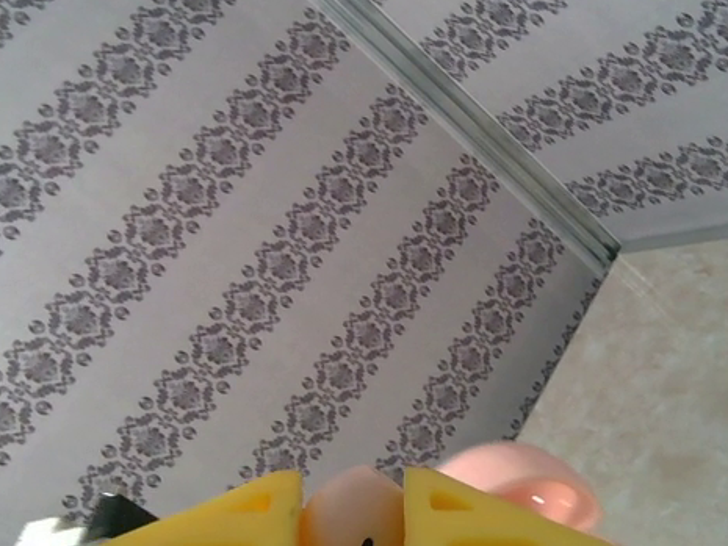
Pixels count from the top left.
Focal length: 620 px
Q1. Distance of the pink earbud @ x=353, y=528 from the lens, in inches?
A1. 3.2

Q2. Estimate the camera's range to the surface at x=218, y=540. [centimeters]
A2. 7.1

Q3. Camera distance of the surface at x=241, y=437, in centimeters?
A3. 68.5

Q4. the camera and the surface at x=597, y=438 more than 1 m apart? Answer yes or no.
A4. No

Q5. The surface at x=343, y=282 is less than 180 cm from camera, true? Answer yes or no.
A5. Yes

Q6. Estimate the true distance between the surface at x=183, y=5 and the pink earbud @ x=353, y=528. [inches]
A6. 28.9

